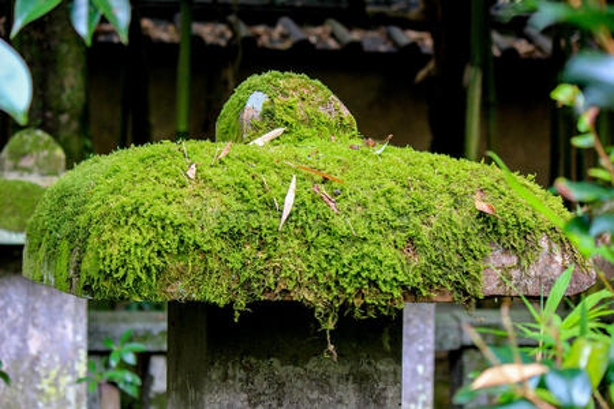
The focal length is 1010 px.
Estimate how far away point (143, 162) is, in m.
1.387
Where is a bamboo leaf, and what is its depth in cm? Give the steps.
Pixel: (527, 194)
Opposite edges: (489, 154), (561, 228)
Span in the image = √((561 − 489)² + (228 − 154)²) = 103 px
Actual span ≈ 10.8 cm
Distance = focal length × actual span ÷ span in the image = 1010 × 10.8 ÷ 103 = 105.9 cm
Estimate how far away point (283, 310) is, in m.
1.539
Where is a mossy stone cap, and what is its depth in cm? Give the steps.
Pixel: (314, 244)
Opposite edges: (27, 232), (564, 216)
Span in the image = √((564 − 27)² + (232 − 216)²) = 537 px
Actual span ≈ 71.4 cm
Distance = focal length × actual span ÷ span in the image = 1010 × 71.4 ÷ 537 = 134.3 cm
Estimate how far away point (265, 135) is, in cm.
158.8
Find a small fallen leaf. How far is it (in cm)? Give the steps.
Pixel: (508, 375)
Opposite edges: (471, 383), (547, 367)
Span in the image = √((547 − 471)² + (383 − 367)²) = 78 px
Actual span ≈ 7.3 cm
Distance = focal length × actual span ÷ span in the image = 1010 × 7.3 ÷ 78 = 94.5 cm
